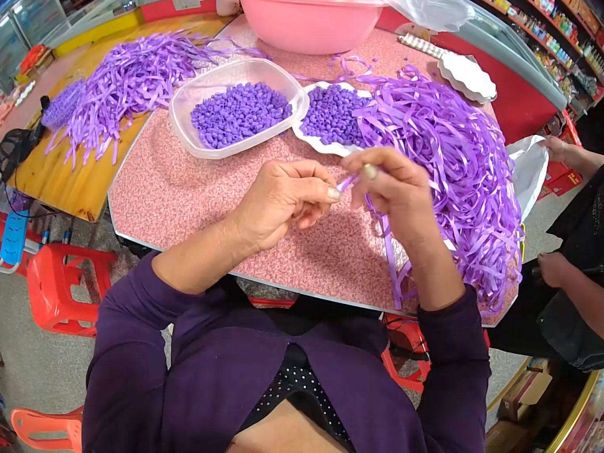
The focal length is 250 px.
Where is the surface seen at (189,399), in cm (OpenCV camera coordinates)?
(-10.0, 15.5, 16.3)

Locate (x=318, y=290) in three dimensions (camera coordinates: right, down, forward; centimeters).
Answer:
(2.4, 8.9, 33.7)

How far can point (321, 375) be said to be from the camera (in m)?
0.222

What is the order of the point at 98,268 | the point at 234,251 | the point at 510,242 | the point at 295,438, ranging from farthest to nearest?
the point at 98,268
the point at 510,242
the point at 234,251
the point at 295,438

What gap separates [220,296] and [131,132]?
400 mm

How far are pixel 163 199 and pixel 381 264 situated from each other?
14.28 inches

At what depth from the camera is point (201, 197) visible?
0.364 metres

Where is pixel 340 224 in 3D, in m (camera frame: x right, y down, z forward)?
(0.058, -0.004, 0.369)

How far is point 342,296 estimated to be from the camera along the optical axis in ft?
1.102

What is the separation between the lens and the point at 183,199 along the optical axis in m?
0.360

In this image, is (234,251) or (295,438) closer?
(295,438)

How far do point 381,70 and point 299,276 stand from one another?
515 millimetres

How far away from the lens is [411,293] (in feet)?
1.116

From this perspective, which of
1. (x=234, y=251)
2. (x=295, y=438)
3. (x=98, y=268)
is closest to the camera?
(x=295, y=438)

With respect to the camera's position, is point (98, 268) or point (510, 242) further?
point (98, 268)

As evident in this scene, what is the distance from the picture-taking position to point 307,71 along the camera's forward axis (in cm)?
46.7

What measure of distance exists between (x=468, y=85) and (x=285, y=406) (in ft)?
2.409

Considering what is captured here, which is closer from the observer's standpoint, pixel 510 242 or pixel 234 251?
pixel 234 251

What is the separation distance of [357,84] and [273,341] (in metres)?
0.511

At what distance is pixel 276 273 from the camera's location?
341 millimetres

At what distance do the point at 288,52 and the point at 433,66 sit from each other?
417mm

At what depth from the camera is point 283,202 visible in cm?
23.5

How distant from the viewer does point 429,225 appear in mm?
254
